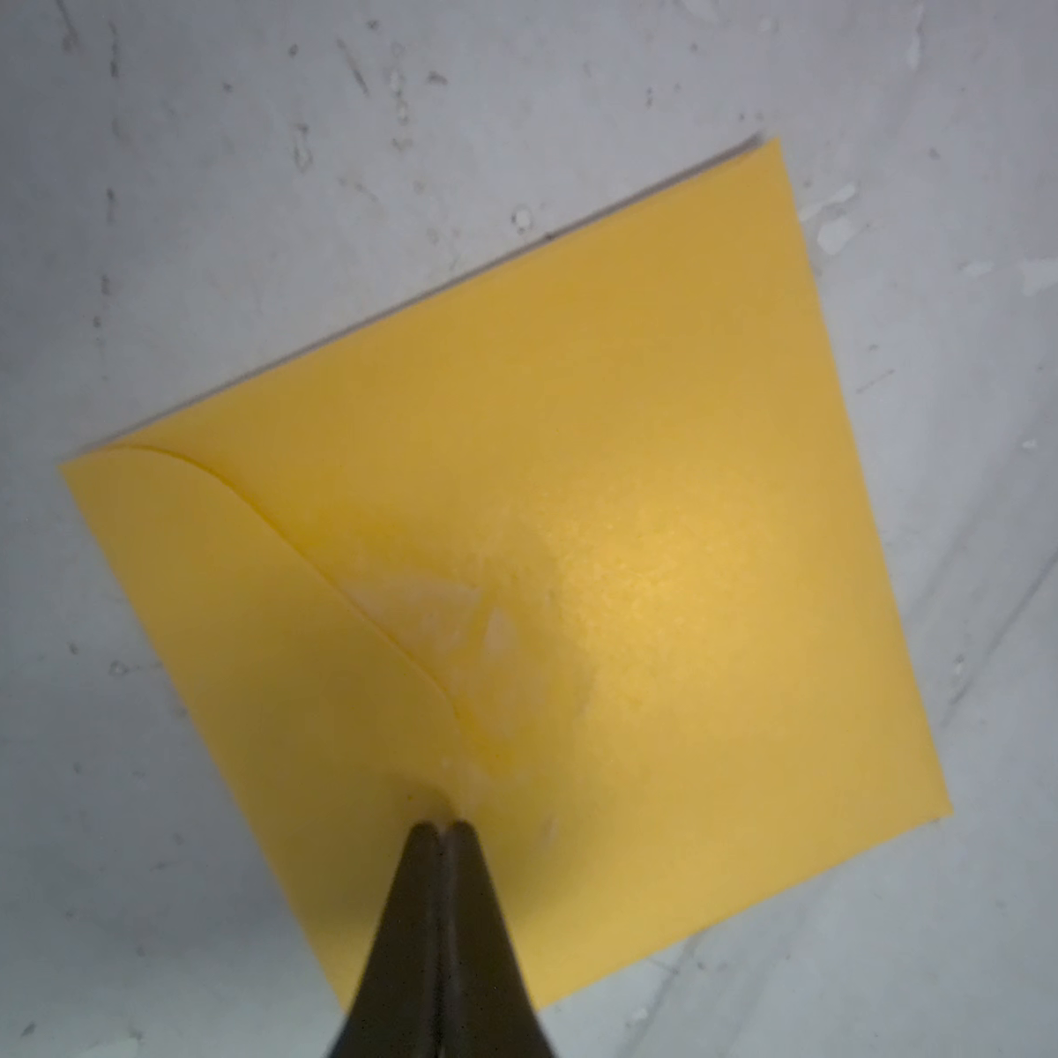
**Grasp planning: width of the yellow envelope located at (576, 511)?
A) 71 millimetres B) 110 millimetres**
B) 110 millimetres

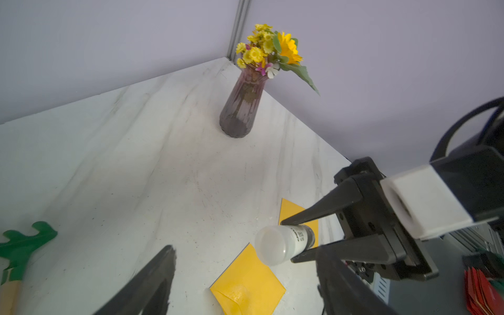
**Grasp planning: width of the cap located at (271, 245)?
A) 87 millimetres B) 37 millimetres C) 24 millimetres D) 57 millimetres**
C) 24 millimetres

